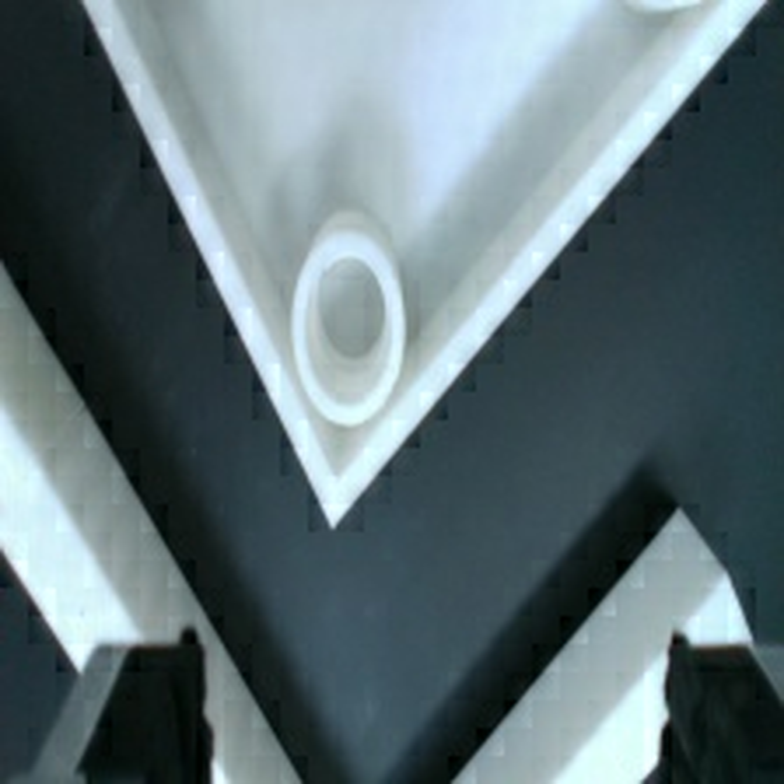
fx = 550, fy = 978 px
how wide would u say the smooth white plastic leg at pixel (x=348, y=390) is It measures about 3.2 cm.
